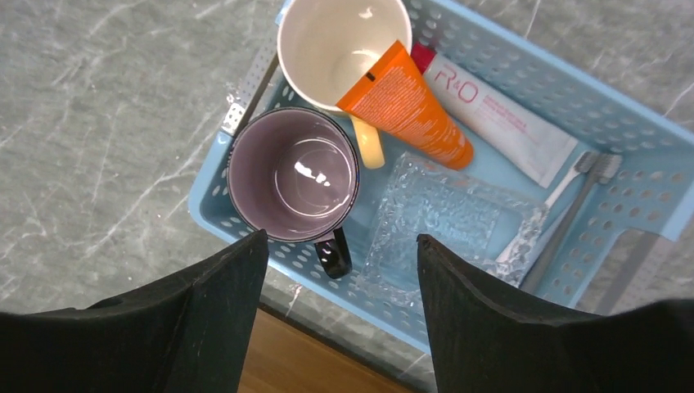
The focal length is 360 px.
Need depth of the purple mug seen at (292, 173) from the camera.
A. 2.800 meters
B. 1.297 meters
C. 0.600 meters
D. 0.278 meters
D
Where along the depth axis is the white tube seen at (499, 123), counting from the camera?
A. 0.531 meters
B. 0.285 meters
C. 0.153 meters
B
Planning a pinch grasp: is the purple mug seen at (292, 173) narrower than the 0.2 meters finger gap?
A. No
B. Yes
B
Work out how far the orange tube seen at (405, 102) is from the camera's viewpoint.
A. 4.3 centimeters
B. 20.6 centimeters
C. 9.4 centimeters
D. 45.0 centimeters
B
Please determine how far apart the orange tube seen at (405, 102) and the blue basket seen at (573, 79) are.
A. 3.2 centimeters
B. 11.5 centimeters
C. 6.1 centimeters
B
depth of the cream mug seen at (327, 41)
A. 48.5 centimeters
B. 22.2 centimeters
B
